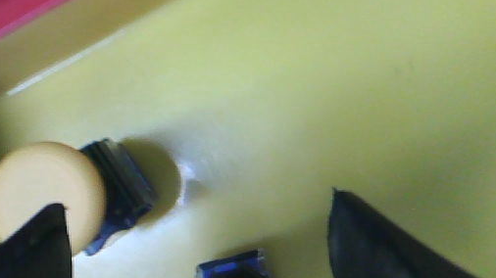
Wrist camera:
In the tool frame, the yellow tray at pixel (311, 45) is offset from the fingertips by 5.3 cm right, 1.7 cm up and 12.2 cm forward.
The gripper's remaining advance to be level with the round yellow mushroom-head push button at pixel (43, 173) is 4.4 cm.
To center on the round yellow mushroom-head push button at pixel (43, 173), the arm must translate left.
